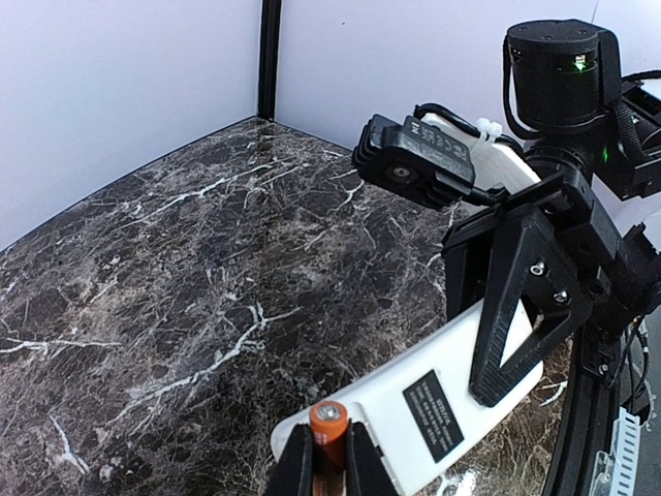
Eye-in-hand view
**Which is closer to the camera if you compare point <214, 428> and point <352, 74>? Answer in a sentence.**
Of point <214, 428> and point <352, 74>, the shallower in depth is point <214, 428>.

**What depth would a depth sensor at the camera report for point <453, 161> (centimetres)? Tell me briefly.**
In camera coordinates, point <453, 161> has a depth of 14.7 cm.

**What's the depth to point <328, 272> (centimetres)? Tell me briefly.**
Point <328, 272> is at a depth of 41.6 cm.

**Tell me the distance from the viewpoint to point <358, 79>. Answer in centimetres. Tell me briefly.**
The depth at point <358, 79> is 64.2 cm.

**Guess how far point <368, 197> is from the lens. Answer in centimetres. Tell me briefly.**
Along the camera's viewing axis, point <368, 197> is 54.1 cm out.

